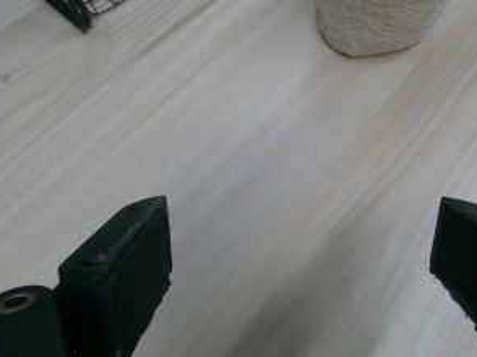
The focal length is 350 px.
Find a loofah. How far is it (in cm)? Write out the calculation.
Pixel: (370, 28)
Edges: (320, 28), (429, 28)
Apparent size = 429 - 320 = 109 px
Actual size ≈ 5.4 cm
Depth = focal length · actual size / apparent size = 350 · 5.4 / 109 = 17.3 cm
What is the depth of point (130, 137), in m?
0.17
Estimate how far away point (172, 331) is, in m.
0.14
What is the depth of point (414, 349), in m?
0.14
